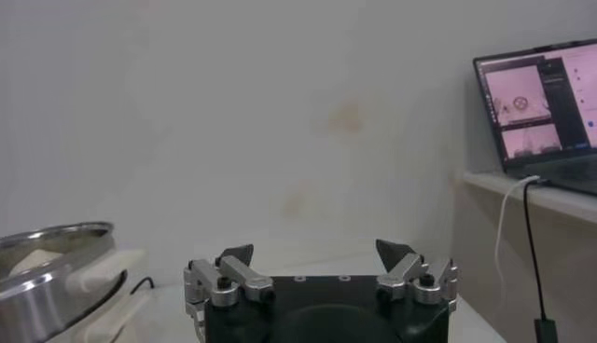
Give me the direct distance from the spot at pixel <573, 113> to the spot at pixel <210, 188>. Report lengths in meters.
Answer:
0.80 meters
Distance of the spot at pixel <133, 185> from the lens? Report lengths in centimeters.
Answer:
70 centimeters
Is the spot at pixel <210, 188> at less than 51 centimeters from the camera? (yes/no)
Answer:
no
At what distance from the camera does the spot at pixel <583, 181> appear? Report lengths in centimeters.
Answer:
48 centimeters
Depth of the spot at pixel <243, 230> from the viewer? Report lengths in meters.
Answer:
0.72 meters
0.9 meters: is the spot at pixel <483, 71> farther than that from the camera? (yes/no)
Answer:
no
